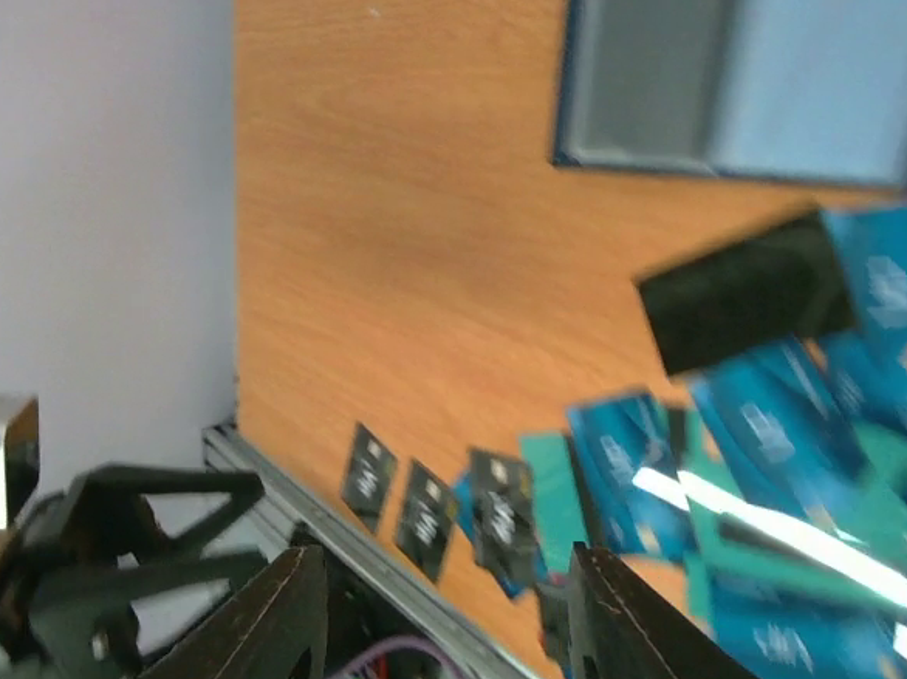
How far do I need to slide sideways to line up with the black VIP credit card at (427,515)? Answer: left by 14 millimetres
What is the forward (approach-axis) distance from the jaw tips to the black VIP credit card at (427,515)? Answer: 284 millimetres
